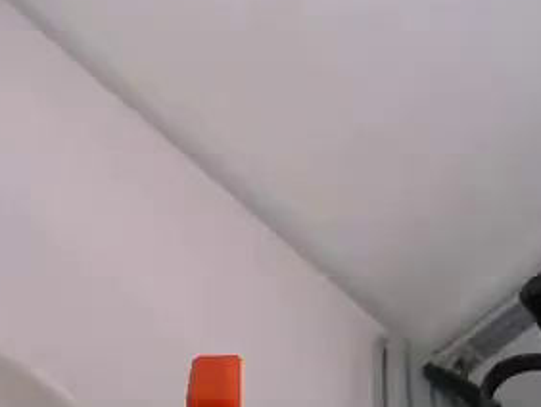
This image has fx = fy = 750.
For this photo, is pixel x=6, y=43 or pixel x=440, y=344 closer to the camera?
Answer:
pixel x=6, y=43
Which lies at a shorter distance from the camera: pixel x=532, y=62 or pixel x=33, y=225?
Answer:
pixel x=33, y=225
How far back from the lens is pixel x=263, y=189, in cm?
Answer:
98.3
the depth at pixel x=357, y=386, in cm?
Answer:
85.8
